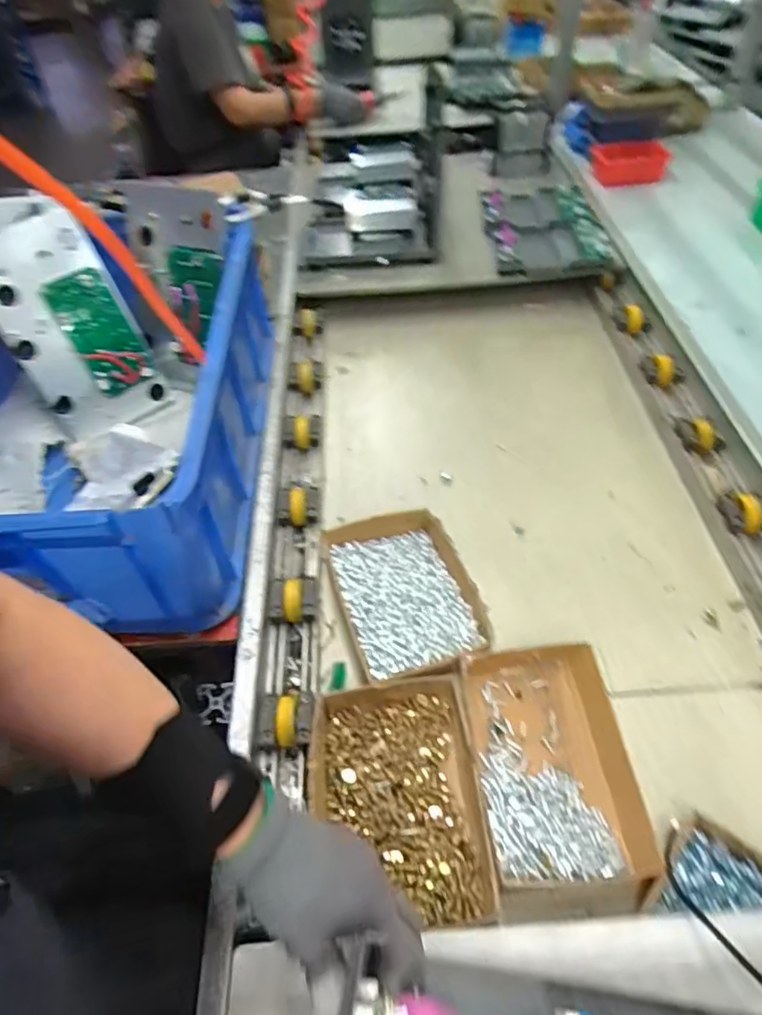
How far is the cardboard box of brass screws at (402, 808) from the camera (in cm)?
56.5
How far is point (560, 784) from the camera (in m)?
0.554
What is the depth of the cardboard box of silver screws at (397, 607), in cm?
72.1
